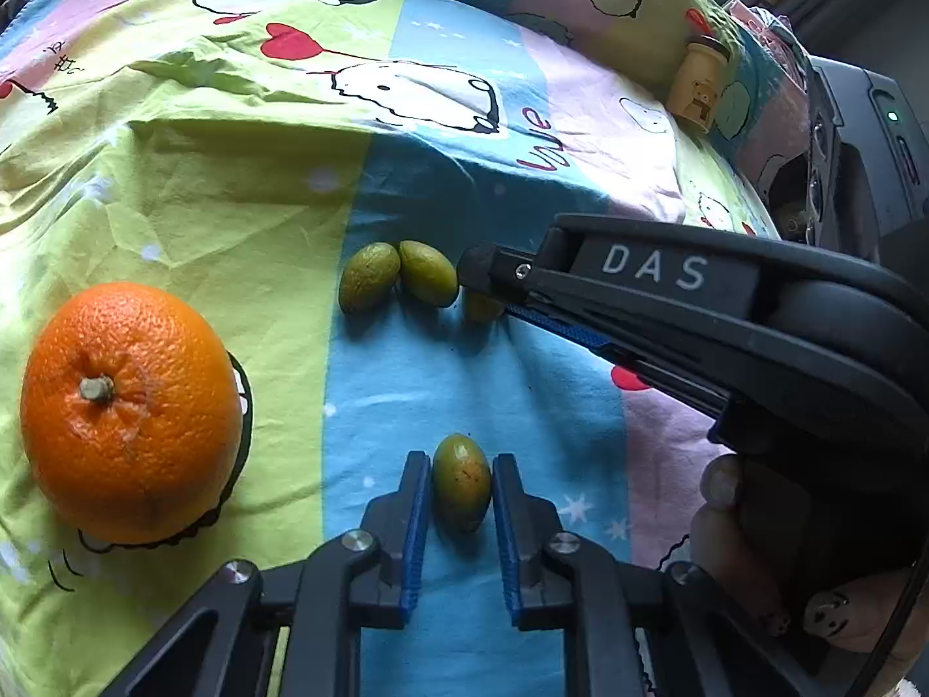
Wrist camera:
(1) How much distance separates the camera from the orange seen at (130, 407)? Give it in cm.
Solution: 5.7cm.
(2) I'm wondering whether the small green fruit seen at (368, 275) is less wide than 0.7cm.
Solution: No.
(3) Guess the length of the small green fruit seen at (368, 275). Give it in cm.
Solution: 2.8cm.
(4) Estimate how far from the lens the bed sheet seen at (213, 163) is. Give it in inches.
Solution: 4.3in.
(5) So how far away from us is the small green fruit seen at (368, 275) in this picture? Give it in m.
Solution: 0.130m.
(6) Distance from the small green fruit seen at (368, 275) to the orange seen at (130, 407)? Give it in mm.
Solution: 88mm.
